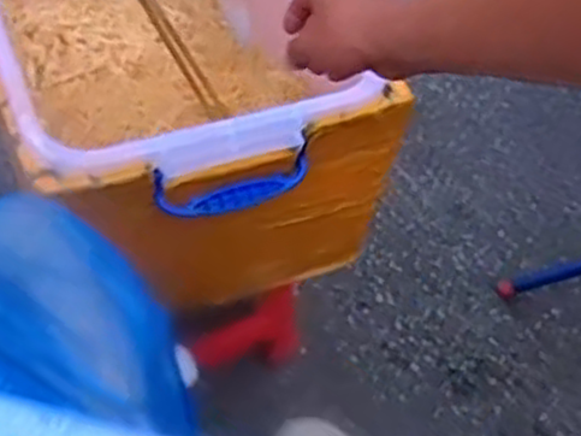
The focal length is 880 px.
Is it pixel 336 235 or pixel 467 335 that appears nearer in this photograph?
pixel 336 235

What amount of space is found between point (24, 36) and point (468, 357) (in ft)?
3.168

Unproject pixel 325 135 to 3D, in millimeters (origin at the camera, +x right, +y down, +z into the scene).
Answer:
(34, -80, 862)

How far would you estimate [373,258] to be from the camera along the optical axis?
1690 millimetres

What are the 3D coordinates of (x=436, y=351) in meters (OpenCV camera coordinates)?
(0.257, 0.235, 1.600)

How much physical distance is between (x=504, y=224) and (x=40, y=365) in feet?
4.710

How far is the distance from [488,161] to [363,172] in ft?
3.271

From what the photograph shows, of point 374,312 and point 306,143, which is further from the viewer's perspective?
point 374,312

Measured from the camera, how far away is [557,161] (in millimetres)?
1907

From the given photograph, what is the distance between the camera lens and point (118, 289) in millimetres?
523

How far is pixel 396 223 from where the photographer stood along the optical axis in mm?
1760

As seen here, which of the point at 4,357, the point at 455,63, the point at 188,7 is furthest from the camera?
the point at 188,7

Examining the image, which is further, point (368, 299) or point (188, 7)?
point (368, 299)

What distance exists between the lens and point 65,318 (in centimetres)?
49.2

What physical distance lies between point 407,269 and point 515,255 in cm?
22.7

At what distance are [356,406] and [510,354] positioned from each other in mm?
322

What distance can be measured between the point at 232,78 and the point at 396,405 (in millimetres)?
705

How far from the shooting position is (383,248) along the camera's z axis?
67.42 inches

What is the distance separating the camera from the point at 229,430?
1.386 m

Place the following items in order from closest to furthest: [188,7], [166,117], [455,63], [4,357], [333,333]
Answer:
[4,357]
[455,63]
[166,117]
[188,7]
[333,333]

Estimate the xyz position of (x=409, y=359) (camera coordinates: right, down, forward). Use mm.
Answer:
(208, 248, 1579)

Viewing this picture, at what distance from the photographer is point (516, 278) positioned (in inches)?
66.64

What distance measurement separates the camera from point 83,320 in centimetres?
49.1
